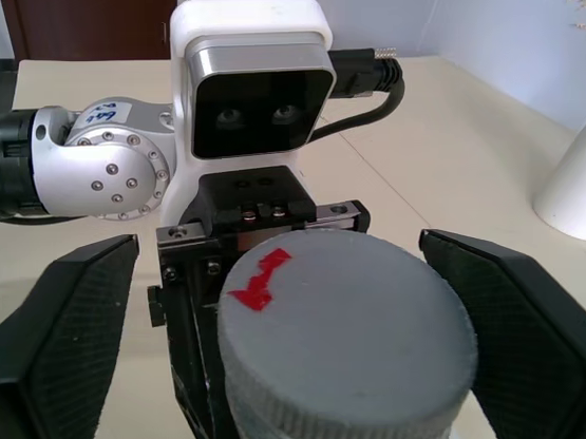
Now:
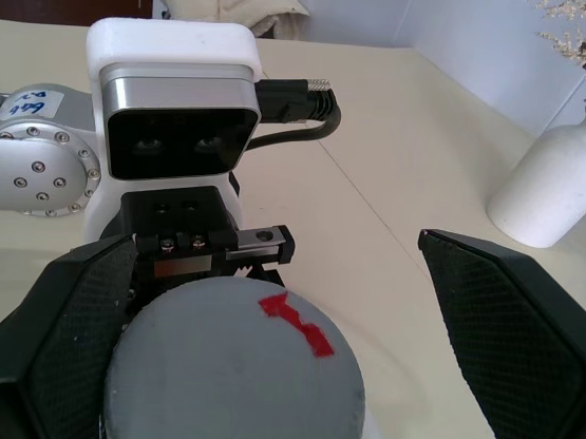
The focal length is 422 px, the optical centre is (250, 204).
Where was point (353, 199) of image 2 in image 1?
[396, 204]
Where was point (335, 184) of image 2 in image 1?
[376, 190]
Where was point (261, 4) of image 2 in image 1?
hidden
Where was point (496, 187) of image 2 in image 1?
[541, 184]
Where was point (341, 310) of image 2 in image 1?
hidden
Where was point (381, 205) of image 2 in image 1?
[425, 207]
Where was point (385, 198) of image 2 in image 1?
[428, 201]
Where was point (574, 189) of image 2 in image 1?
out of view
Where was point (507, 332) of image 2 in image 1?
on the gripper
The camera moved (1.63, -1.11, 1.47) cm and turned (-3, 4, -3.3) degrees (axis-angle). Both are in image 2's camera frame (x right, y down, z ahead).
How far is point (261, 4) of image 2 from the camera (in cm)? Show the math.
Match in image 1: hidden, so can't triangulate
Estimated depth ≈ 117.4 cm
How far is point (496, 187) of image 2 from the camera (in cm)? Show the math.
Match in image 1: (541, 184)
Lens distortion: small
With the camera's turn undone = (541, 184) rotated by (3, -4, 3.3) degrees = (501, 178)
Parallax in y = 178 - 187 = -9 px, too small to triangulate
Estimated depth ≈ 52.3 cm
